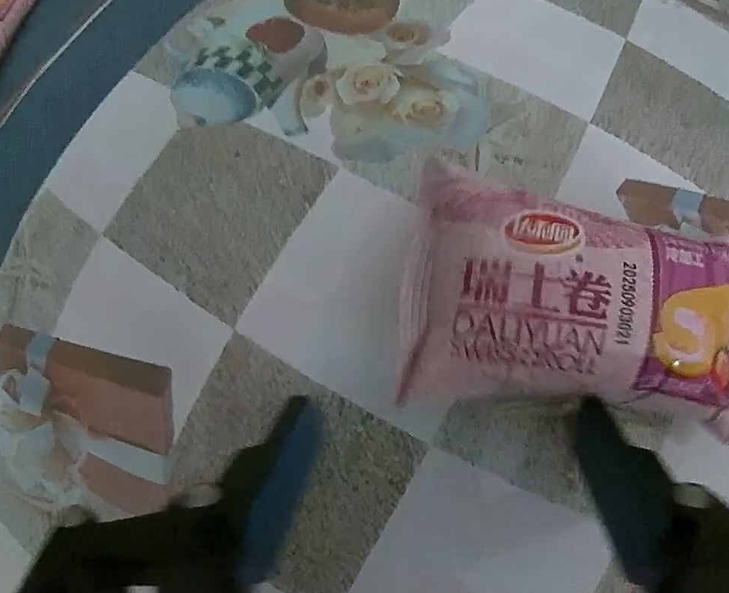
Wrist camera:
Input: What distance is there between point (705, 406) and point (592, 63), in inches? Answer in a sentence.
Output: The 3D distance between point (705, 406) and point (592, 63) comes to 5 inches.
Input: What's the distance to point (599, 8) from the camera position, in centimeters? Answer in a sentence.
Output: The distance from the camera to point (599, 8) is 16 centimeters.
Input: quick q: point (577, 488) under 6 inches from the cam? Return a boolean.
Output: True
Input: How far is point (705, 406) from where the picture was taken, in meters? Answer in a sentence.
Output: The depth of point (705, 406) is 0.09 meters.
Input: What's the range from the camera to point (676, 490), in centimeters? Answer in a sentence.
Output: Looking through the camera, point (676, 490) is about 6 centimeters away.
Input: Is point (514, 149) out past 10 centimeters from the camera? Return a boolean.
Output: True
